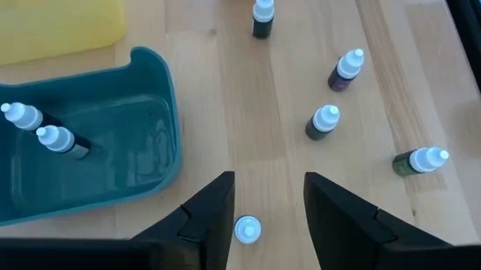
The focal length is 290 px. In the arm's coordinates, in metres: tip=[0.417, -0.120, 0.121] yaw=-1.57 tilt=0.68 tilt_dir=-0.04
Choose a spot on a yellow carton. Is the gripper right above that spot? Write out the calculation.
Yellow carton: at (34, 15)
Spot straight below the gripper: (251, 209)
Offset right in the image ≈ -0.159 m
Offset up in the image ≈ 0.129 m
Image right, in the arm's axes = (cos(yaw), sin(yaw)) = (cos(-1.57), sin(-1.57)) = (0.001, -1.000)
Image up, in the arm's axes = (-sin(yaw), cos(yaw)) = (1.000, 0.001)
Move = offset right × image right + offset up × image up = -0.159 × (0.001, -1.000) + 0.129 × (1.000, 0.001) = (0.129, 0.159) m
Goal = tip + move = (0.417, -0.120) + (0.129, 0.159) = (0.546, 0.039) m
Length of the move = √(0.129² + 0.159²) = 0.205 m
Lined up (within 0.02 m)? 0.205 ≥ 0.02, so no
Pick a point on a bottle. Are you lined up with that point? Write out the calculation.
Bottle: at (423, 159)
Spot straight below the gripper: (251, 209)
Offset right in the image ≈ 0.121 m
Offset up in the image ≈ 0.032 m
Image right, in the arm's axes = (cos(yaw), sin(yaw)) = (cos(-1.57), sin(-1.57)) = (0.001, -1.000)
Image up, in the arm's axes = (-sin(yaw), cos(yaw)) = (1.000, 0.001)
Move = offset right × image right + offset up × image up = 0.121 × (0.001, -1.000) + 0.032 × (1.000, 0.001) = (0.032, -0.121) m
Goal = tip + move = (0.417, -0.120) + (0.032, -0.121) = (0.449, -0.241) m
Length of the move = √(0.032² + (-0.121)²) = 0.125 m
Lined up (within 0.02 m)? 0.125 ≥ 0.02, so no
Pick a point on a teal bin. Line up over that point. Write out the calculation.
Teal bin: at (24, 184)
Spot straight below the gripper: (251, 209)
Offset right in the image ≈ -0.180 m
Offset up in the image ≈ 0.018 m
Image right, in the arm's axes = (cos(yaw), sin(yaw)) = (cos(-1.57), sin(-1.57)) = (0.001, -1.000)
Image up, in the arm's axes = (-sin(yaw), cos(yaw)) = (1.000, 0.001)
Move = offset right × image right + offset up × image up = -0.180 × (0.001, -1.000) + 0.018 × (1.000, 0.001) = (0.018, 0.180) m
Goal = tip + move = (0.417, -0.120) + (0.018, 0.180) = (0.435, 0.060) m
Length of the move = √(0.018² + 0.180²) = 0.181 m
Lined up already (within 0.02 m)? 0.181 ≥ 0.02, so no
